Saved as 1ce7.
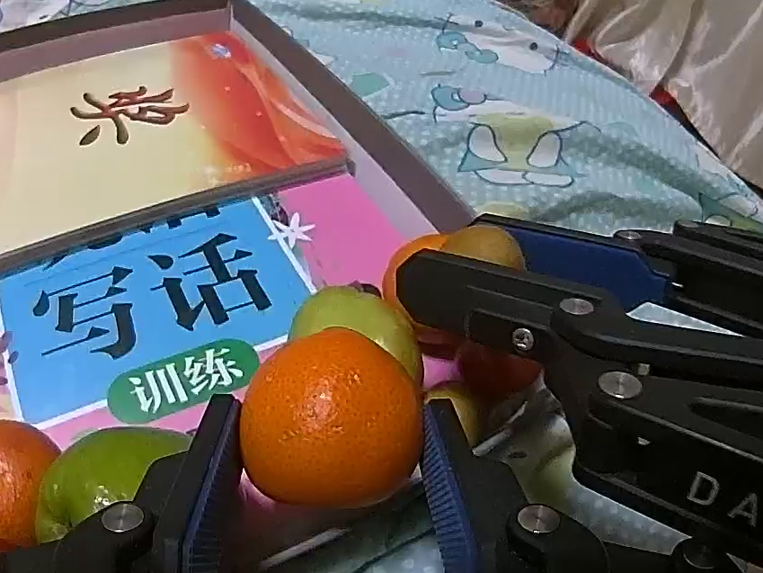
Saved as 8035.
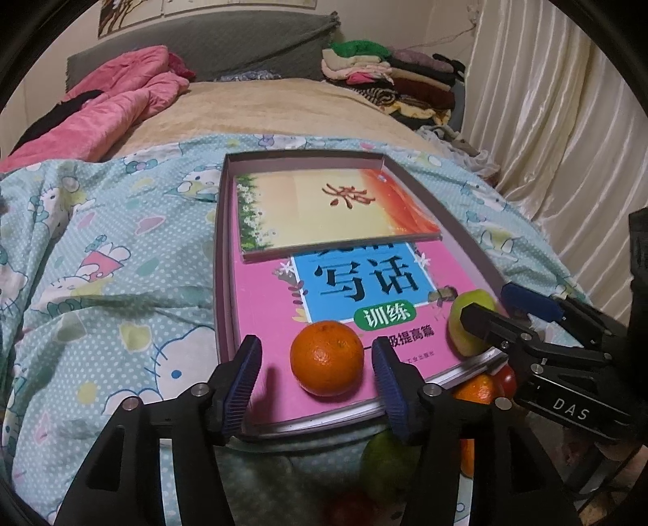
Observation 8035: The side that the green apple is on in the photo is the right.
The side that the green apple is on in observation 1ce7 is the left.
